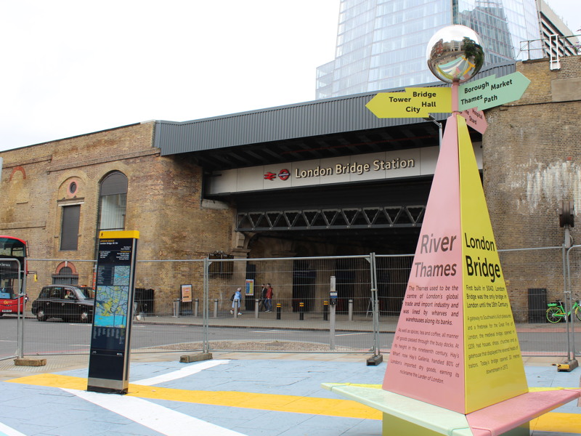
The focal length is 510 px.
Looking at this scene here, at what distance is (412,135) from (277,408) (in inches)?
682

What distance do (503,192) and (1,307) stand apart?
2129 centimetres

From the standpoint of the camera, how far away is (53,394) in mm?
6617

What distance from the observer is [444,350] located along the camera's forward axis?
13.6 ft

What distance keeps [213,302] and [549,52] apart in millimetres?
15069

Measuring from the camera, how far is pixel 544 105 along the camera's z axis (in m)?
18.1

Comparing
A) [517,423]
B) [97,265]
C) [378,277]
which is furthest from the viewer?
[378,277]

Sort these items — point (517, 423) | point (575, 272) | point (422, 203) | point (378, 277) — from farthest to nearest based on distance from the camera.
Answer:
point (422, 203) > point (575, 272) > point (378, 277) > point (517, 423)

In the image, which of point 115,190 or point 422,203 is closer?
point 422,203

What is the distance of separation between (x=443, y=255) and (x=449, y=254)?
77 millimetres

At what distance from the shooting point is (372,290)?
29.1 feet

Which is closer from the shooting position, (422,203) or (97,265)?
(97,265)

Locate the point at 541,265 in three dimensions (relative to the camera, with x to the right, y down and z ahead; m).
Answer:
(8.62, 1.63, 17.38)

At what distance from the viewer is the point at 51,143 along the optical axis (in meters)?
30.2

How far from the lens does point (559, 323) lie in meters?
10.2

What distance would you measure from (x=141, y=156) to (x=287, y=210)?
26.6 feet

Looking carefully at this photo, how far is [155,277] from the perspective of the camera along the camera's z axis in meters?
24.4

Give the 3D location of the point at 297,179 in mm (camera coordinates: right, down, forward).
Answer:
(340, -1881, 24953)

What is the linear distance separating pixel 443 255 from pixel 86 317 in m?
17.8

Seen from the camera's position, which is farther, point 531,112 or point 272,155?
point 272,155

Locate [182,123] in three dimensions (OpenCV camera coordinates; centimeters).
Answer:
(-543, -474, 2547)

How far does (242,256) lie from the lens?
2833 cm

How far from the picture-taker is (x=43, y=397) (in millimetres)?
6496
